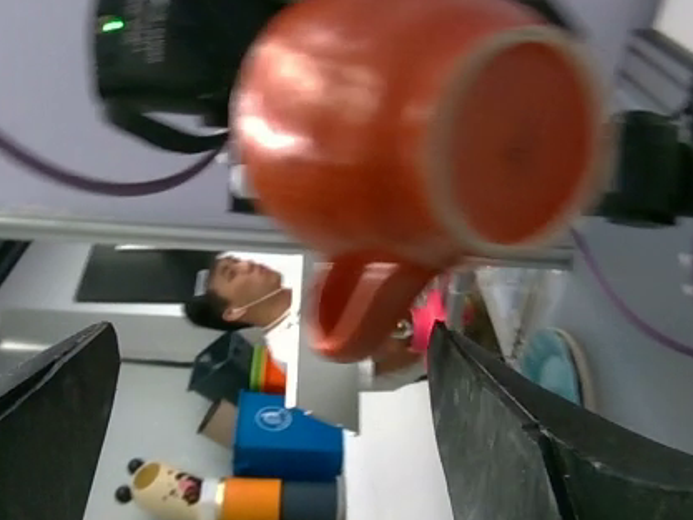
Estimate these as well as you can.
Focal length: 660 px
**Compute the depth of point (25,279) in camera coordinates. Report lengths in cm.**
340.8 cm

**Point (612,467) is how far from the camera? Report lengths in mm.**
70 mm

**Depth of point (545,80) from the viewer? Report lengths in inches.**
4.1 in

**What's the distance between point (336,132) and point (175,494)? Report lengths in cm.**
267.0 cm

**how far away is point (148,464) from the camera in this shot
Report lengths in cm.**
258.5 cm

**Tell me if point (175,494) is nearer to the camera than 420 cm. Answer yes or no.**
Yes

